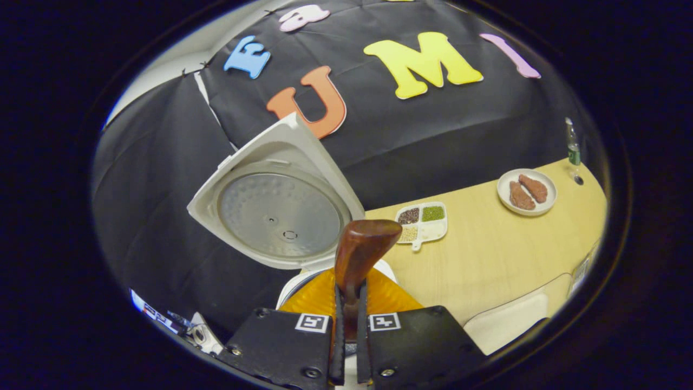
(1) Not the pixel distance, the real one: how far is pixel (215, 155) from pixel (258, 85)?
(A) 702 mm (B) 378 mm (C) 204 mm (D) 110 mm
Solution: B
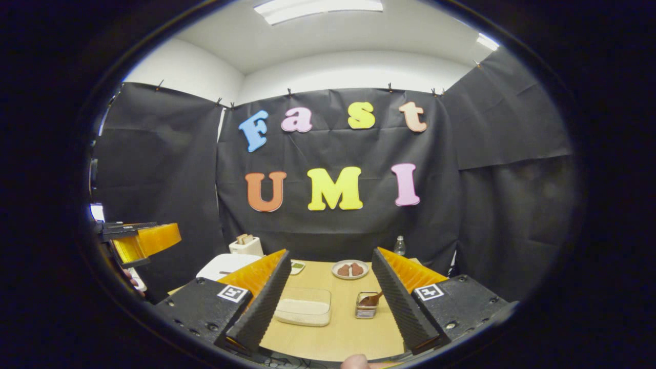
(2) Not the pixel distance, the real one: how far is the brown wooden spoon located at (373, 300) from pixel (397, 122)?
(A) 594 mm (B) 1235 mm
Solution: B
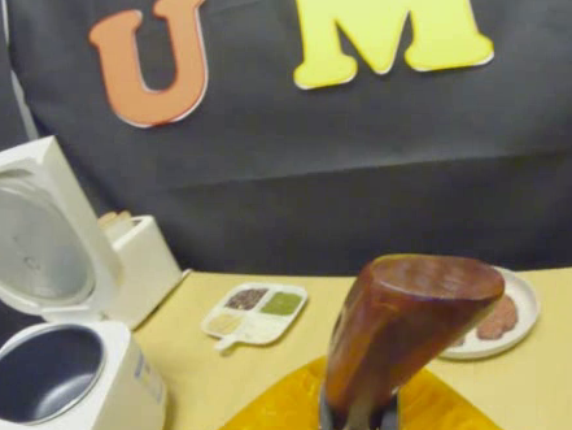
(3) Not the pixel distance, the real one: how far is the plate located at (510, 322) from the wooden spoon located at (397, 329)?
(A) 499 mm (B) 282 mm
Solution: A
